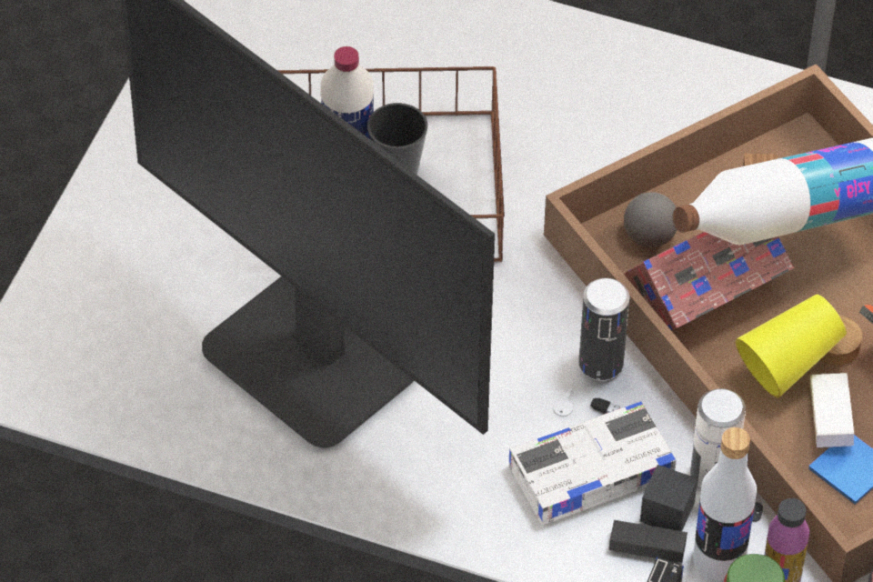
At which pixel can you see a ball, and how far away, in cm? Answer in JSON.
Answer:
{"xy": [650, 219], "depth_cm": 386.3}

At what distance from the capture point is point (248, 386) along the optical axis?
3.771 metres

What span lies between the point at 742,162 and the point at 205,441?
2.527ft

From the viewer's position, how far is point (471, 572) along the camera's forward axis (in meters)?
3.628

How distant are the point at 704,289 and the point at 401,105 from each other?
17.80 inches

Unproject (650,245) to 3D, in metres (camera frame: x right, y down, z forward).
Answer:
(0.257, -0.055, 3.882)

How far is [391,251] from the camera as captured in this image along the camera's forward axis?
348.5cm

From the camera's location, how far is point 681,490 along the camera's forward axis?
3.638m

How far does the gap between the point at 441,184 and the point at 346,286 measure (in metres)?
0.398

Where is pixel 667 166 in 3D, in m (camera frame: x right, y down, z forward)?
(0.281, -0.151, 3.953)

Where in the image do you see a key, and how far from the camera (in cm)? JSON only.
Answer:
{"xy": [564, 405], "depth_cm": 376.6}

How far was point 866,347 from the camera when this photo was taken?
150.45 inches

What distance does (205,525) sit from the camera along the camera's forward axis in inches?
178.29

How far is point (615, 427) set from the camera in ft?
12.164

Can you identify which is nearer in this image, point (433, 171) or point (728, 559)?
point (728, 559)

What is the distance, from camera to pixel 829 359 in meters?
3.800

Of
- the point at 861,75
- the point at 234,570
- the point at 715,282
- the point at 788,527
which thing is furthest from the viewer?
the point at 861,75

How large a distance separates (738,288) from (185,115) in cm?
68.1

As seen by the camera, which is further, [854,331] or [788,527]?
[854,331]
